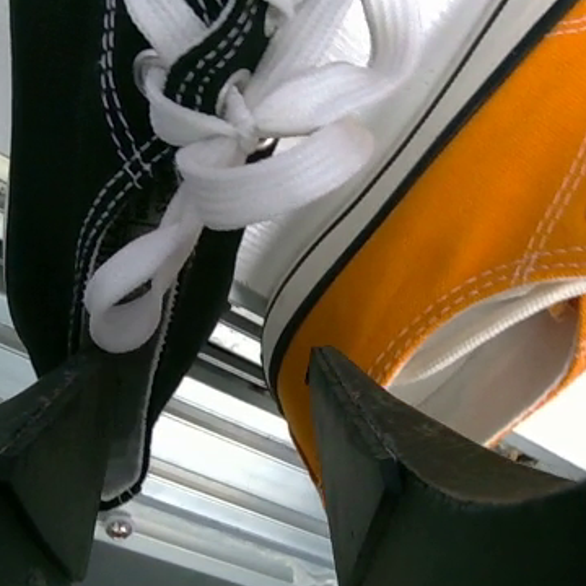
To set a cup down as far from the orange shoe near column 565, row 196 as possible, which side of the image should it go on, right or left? left
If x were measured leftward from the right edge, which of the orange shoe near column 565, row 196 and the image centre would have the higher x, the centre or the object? the centre
